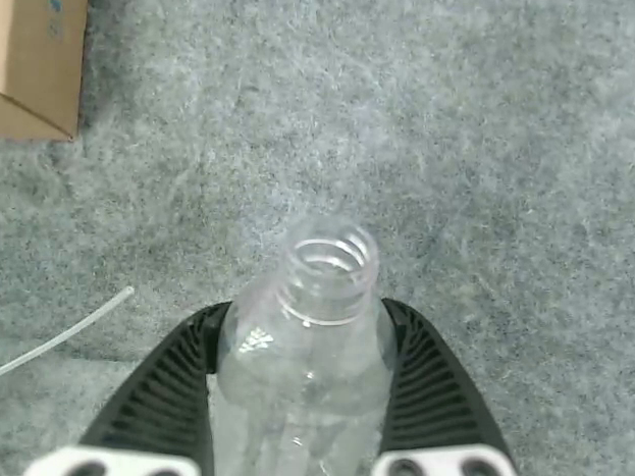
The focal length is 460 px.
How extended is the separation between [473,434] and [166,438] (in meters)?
0.054

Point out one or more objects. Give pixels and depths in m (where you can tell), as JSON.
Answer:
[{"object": "clear bottle", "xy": [307, 373]}, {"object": "cardboard box", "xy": [31, 66], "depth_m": 0.166}, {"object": "thin white tube", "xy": [61, 336], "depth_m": 0.198}]

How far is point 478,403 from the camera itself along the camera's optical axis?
0.288 ft

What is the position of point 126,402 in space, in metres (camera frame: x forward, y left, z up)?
(0.087, 0.036, -0.031)

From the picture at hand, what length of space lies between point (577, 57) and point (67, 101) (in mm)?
220

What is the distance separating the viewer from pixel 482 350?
0.195m

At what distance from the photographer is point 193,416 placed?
0.298 ft

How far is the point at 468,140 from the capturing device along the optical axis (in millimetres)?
202

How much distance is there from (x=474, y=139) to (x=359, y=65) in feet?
0.198

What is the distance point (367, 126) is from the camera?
20.3 cm

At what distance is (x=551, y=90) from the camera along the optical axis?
20.3 centimetres

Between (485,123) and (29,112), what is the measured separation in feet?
0.595

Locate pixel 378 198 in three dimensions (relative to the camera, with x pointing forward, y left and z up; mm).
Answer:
(200, -27, 17)

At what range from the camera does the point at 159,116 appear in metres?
0.204

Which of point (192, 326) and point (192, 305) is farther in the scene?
point (192, 305)

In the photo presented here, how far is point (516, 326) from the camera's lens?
0.195 m

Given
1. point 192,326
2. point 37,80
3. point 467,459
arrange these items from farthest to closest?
point 37,80 > point 192,326 > point 467,459
